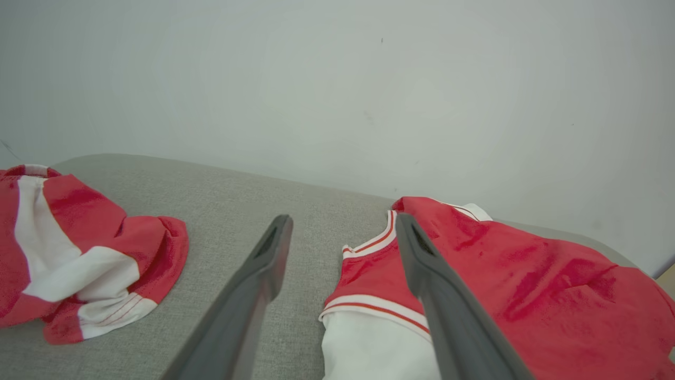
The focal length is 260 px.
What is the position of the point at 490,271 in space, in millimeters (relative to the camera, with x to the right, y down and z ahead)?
(178, 101, 299)

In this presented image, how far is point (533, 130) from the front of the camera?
683 mm

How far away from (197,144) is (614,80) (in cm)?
106.6

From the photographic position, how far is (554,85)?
0.63 meters

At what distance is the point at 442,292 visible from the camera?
0.07 meters

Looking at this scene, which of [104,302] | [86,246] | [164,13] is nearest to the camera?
[104,302]

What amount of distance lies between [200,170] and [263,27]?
13.08 inches

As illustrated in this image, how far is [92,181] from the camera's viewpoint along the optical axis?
0.32m

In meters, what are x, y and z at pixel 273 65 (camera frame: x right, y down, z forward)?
(-0.131, -0.251, 0.562)

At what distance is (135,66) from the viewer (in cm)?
54.3

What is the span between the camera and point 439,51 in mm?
574

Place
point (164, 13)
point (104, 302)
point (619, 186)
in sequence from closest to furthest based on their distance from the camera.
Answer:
1. point (104, 302)
2. point (164, 13)
3. point (619, 186)

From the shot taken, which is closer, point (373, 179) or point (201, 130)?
point (201, 130)

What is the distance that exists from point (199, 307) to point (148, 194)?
0.594ft

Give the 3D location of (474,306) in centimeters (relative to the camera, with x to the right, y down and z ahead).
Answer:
(3.4, 3.0, 6.3)

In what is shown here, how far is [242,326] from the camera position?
0.06 meters

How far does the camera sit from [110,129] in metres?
0.60

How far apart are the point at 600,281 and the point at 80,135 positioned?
3.233ft

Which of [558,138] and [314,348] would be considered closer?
[314,348]

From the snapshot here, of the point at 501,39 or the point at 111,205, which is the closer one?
the point at 111,205

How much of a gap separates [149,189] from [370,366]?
1.018 ft

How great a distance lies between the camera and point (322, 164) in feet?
2.24

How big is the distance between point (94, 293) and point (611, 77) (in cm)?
104.1
